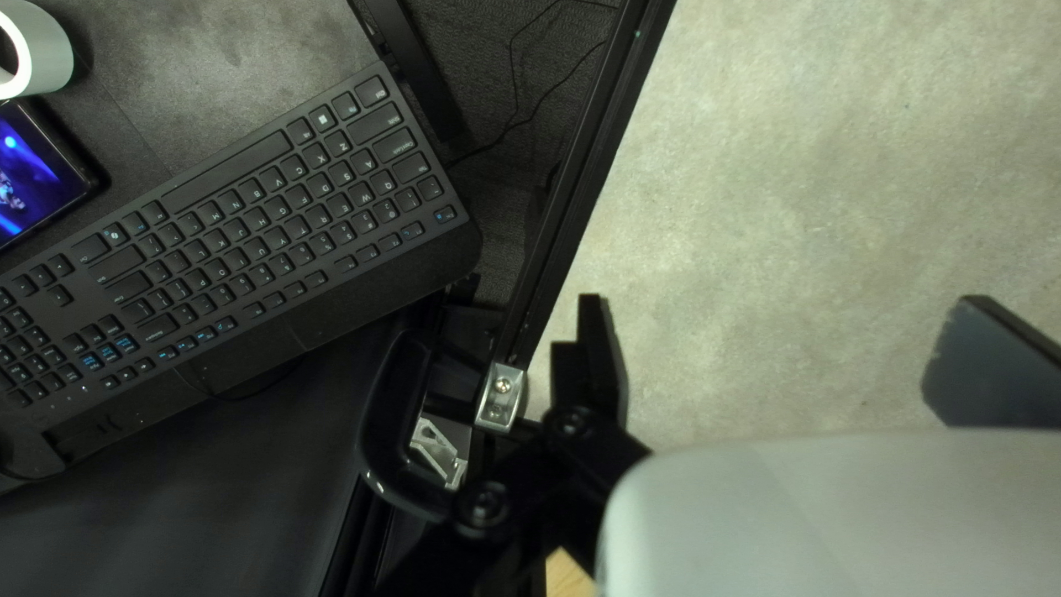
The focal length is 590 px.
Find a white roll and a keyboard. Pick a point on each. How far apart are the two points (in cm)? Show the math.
White roll: at (31, 27), depth ≈ 38.3 cm
Keyboard: at (326, 195), depth ≈ 44.0 cm
Difference across the image ≈ 19.7 cm
Depth difference = 44.0 - 38.3 = 5.7 cm
Distance = sqrt(difference across the image^2 + depth difference^2) = sqrt(19.7^2 + 5.7^2) = 20.5 cm
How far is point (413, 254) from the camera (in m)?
0.466
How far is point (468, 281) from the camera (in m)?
1.276
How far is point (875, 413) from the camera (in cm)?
33.8
